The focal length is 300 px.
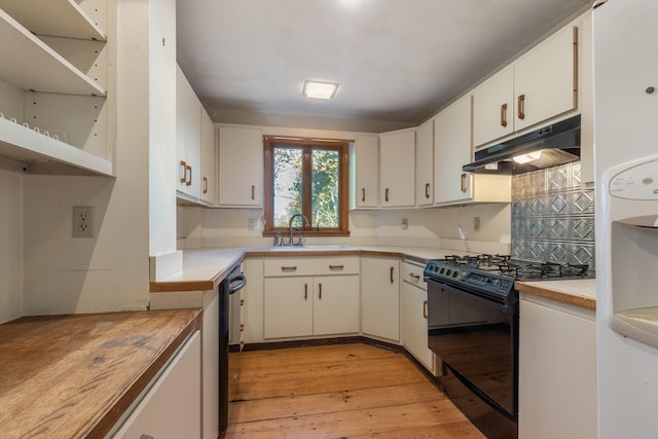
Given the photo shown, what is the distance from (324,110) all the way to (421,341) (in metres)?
2.35

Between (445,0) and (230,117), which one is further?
(230,117)

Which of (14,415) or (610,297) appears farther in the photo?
(610,297)

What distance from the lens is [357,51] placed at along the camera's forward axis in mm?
2080

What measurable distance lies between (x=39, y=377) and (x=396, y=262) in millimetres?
2290

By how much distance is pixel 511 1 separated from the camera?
1.60 metres

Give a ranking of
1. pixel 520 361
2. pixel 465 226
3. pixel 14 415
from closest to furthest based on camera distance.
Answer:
pixel 14 415 → pixel 520 361 → pixel 465 226

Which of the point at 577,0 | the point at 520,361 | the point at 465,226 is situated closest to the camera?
the point at 520,361

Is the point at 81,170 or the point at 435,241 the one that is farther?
the point at 435,241

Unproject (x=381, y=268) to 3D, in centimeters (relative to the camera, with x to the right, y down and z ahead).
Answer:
(47, 44, 266)

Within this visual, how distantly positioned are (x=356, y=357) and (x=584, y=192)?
76.4 inches

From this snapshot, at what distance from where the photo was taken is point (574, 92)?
4.57ft

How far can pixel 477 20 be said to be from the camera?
175cm

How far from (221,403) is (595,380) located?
63.1 inches

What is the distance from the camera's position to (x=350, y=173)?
330 centimetres

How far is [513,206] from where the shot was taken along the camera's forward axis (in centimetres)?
217

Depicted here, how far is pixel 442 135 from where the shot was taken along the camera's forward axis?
8.26 feet

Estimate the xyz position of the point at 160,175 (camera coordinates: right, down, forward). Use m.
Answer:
(-0.72, -0.19, 1.29)

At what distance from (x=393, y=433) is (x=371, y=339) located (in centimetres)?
117

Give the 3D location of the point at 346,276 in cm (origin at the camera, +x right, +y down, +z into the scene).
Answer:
(16, 52, 274)

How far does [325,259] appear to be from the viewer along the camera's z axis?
2.70 metres

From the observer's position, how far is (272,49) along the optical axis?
6.76 ft

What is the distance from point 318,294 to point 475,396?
55.7 inches
